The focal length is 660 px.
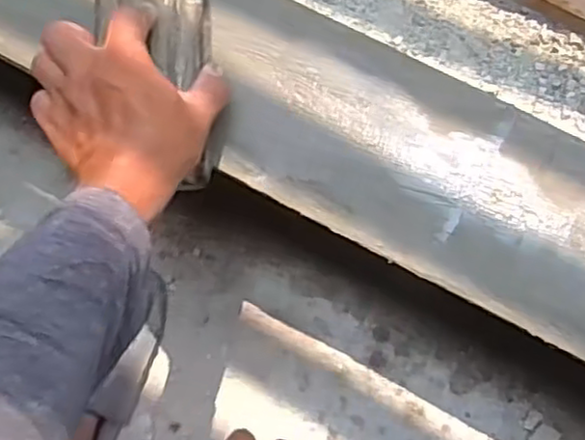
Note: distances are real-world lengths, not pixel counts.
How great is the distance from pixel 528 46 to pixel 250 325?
1.407ft

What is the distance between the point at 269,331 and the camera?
0.707 metres

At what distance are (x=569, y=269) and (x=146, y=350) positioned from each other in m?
0.436

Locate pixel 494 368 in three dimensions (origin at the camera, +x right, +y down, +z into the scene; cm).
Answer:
(20.3, 14.7, 65.5)

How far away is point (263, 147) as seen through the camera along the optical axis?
0.505 metres

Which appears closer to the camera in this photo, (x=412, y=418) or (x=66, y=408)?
(x=66, y=408)

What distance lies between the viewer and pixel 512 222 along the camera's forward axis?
461 millimetres

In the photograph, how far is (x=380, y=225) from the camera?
47.9cm

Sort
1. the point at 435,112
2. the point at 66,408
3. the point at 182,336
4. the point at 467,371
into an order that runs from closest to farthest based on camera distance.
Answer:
the point at 66,408, the point at 435,112, the point at 467,371, the point at 182,336

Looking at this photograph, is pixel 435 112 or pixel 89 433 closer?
pixel 435 112

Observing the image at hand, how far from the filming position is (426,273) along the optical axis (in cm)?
47.3

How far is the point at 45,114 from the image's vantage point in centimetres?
46.5

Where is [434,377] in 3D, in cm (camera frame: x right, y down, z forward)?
(14.3, 15.6, 66.5)

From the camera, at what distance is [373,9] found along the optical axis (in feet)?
2.446

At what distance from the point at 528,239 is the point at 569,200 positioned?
43 millimetres

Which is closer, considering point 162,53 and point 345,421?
point 162,53

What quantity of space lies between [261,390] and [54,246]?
376 millimetres

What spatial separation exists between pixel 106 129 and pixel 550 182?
11.88 inches

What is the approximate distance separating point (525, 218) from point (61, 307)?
29.8cm

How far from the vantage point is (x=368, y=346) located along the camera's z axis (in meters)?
0.680

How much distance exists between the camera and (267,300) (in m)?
0.710

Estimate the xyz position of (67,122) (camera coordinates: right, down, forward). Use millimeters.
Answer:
(-138, -64, 449)

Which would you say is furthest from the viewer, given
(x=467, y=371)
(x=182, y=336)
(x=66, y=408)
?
(x=182, y=336)
